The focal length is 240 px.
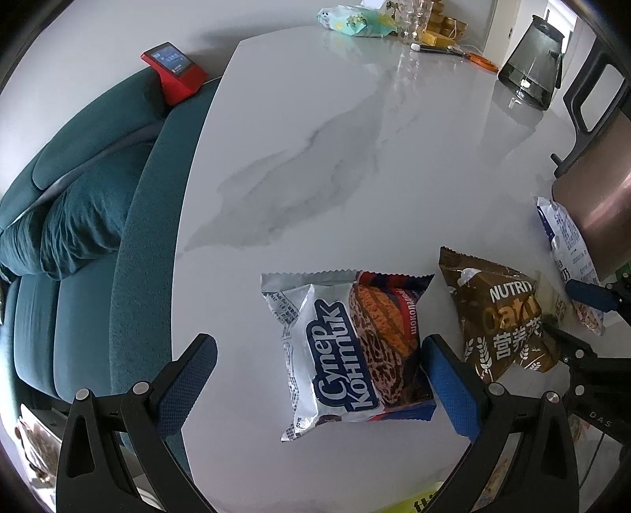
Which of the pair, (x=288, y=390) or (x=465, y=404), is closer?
(x=465, y=404)

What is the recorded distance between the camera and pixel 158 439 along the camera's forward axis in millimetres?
41

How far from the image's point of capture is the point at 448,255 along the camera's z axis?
0.12 metres

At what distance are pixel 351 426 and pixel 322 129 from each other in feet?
0.74

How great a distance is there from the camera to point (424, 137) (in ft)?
0.63

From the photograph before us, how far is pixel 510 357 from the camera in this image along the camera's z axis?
0.08 meters

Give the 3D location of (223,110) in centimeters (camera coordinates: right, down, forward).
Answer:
(-10.5, -17.5, 21.7)

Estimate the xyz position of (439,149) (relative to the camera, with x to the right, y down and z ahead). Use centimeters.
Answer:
(11.4, -10.7, 18.4)

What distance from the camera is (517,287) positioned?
91 mm

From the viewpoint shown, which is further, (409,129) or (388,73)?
(388,73)

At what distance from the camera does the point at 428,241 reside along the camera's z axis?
14.8 centimetres

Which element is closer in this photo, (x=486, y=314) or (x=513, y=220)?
(x=486, y=314)

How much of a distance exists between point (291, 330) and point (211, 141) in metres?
0.20

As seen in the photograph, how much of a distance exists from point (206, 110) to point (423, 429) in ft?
2.00

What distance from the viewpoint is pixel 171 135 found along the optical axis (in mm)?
389

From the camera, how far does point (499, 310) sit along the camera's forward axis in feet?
0.29

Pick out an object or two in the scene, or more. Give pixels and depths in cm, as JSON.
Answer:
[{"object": "silver-and-blue wafer pack", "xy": [347, 347], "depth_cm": 8.7}]

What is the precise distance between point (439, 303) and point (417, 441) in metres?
0.08
